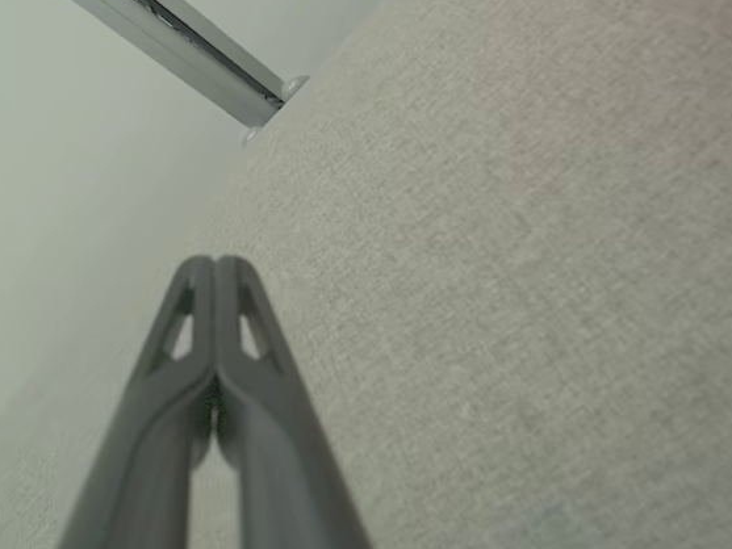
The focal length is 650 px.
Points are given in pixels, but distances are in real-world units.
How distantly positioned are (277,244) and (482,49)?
4.73 inches

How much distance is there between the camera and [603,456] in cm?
16.5

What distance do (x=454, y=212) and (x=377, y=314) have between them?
0.044 m

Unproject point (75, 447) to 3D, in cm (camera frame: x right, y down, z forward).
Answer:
(-16.5, 10.0, 35.1)

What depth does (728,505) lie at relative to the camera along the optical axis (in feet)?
0.480

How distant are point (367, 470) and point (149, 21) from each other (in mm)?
567

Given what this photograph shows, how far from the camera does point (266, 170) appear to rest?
1.183ft

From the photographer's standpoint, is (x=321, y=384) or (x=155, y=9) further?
(x=155, y=9)

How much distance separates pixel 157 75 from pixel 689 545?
0.638m

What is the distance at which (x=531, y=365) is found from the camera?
0.186m

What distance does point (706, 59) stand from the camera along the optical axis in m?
0.199

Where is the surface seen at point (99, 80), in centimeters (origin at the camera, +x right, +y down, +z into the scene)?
(-28.0, -20.7, 63.6)

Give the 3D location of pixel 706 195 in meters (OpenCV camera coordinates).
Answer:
(0.082, -0.020, 0.179)

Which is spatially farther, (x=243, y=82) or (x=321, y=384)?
(x=243, y=82)

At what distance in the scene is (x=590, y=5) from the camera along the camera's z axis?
241 mm

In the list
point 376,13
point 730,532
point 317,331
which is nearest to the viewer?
point 730,532

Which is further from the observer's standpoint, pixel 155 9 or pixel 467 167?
pixel 155 9

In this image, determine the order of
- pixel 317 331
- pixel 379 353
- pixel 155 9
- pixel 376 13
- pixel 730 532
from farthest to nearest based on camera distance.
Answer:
pixel 155 9 > pixel 376 13 > pixel 317 331 > pixel 379 353 > pixel 730 532

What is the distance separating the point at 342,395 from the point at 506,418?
0.198ft

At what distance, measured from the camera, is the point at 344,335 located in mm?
239

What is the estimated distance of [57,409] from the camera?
405mm

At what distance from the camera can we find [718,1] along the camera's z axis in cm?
20.6

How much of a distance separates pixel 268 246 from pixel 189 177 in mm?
462
